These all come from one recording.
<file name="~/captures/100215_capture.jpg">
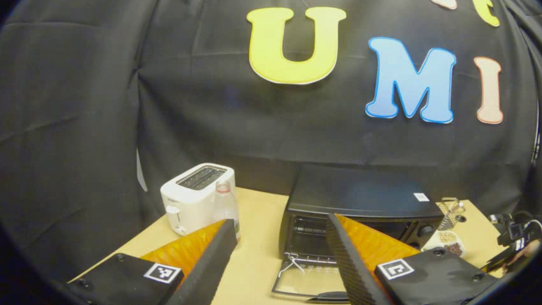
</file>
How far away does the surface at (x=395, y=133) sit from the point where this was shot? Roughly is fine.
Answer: 24 inches
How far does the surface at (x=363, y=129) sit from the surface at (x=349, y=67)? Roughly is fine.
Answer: 10 inches
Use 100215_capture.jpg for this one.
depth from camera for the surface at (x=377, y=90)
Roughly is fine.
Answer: 23 inches
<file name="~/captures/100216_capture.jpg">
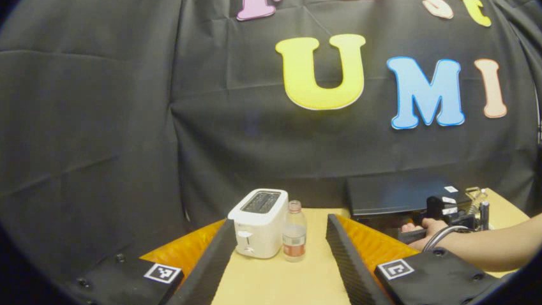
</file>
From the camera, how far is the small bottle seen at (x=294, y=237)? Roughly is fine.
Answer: 20 inches
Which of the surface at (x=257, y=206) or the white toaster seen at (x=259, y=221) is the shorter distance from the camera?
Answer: The white toaster seen at (x=259, y=221)
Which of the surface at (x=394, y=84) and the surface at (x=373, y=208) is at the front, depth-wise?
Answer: The surface at (x=373, y=208)
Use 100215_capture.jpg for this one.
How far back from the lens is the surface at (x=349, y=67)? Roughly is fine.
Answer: 23 inches
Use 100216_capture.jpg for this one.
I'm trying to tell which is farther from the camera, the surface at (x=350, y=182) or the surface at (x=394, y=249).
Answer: The surface at (x=350, y=182)
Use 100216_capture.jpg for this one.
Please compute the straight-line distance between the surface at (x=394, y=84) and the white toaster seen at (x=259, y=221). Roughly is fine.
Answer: 29 inches
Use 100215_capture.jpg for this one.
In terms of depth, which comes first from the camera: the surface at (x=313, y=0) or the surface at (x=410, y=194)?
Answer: The surface at (x=410, y=194)
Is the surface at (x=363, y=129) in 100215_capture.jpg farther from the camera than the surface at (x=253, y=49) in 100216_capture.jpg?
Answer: Nope
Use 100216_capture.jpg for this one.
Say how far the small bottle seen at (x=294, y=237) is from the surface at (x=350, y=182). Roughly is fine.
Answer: 11 inches
